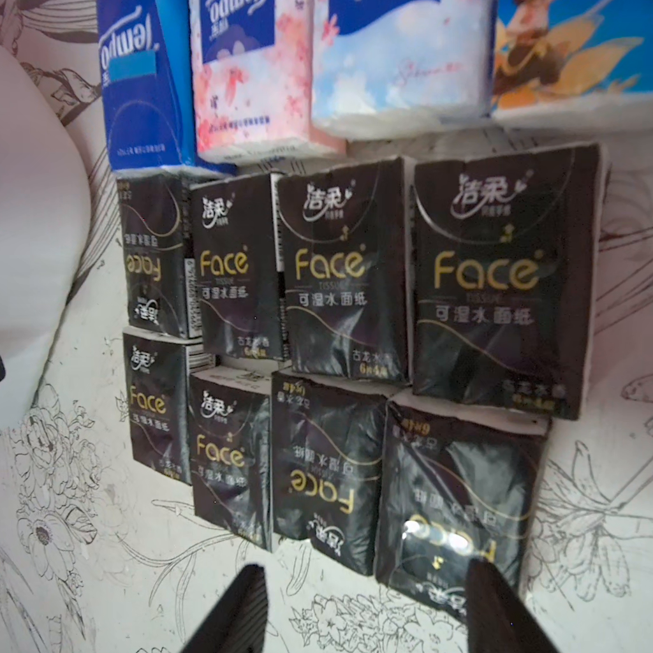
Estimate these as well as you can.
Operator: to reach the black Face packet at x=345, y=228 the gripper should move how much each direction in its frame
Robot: 0.3 inches left, 2.3 inches up and 2.8 inches forward
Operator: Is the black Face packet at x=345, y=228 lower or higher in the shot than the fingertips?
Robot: higher
